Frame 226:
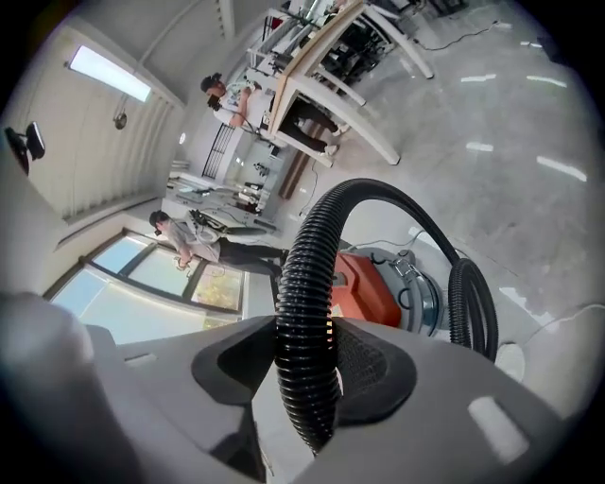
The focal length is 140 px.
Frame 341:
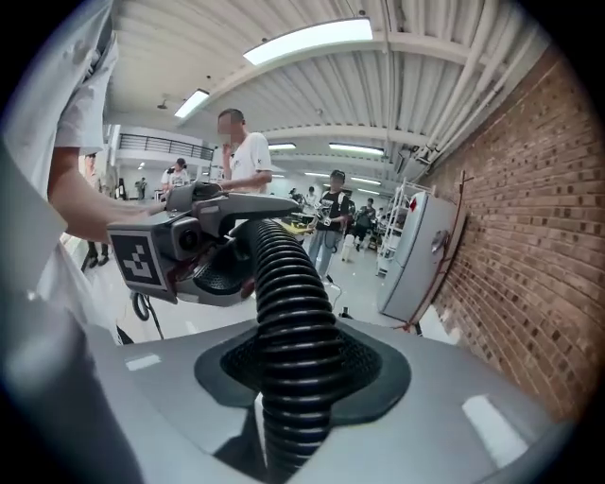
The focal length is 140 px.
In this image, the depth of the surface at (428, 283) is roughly 127 centimetres.
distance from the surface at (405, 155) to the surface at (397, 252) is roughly 250 centimetres
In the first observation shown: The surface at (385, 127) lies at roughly 81 centimetres from the camera.
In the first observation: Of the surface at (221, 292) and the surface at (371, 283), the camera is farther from the surface at (221, 292).
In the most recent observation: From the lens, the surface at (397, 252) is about 169 centimetres away.
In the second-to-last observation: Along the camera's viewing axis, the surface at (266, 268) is 152 centimetres out.
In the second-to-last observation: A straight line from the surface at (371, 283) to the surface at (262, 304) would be 136 centimetres long.
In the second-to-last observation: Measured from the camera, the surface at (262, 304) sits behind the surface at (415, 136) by 81 centimetres.
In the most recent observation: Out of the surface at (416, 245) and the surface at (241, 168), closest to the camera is the surface at (241, 168).
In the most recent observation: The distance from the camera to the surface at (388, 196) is 459 centimetres.
